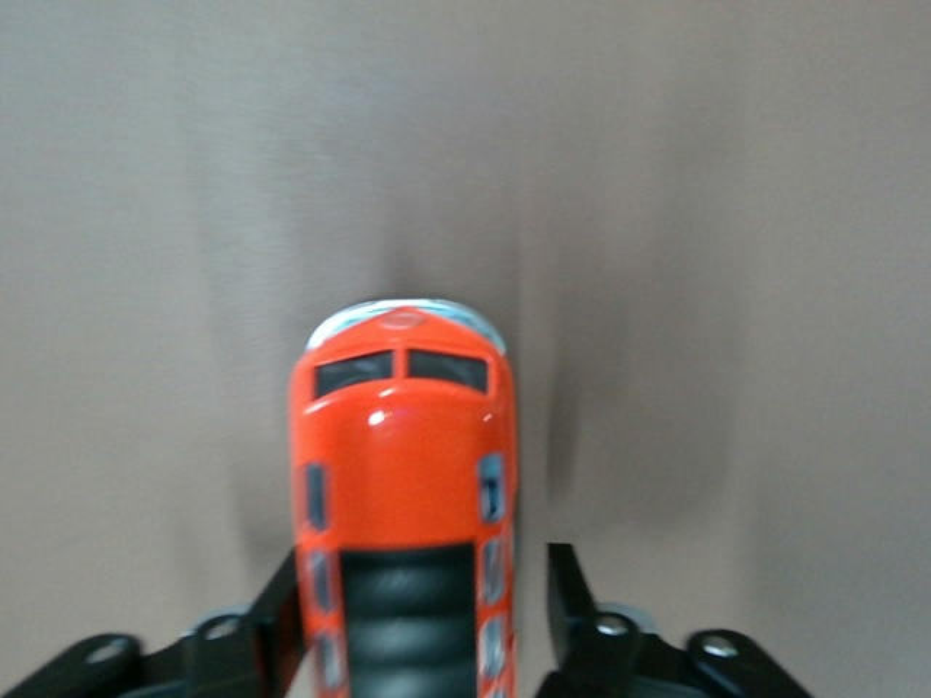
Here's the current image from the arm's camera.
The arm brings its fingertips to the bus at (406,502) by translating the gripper 2 millimeters to the left, 37 millimeters up and 49 millimeters back.
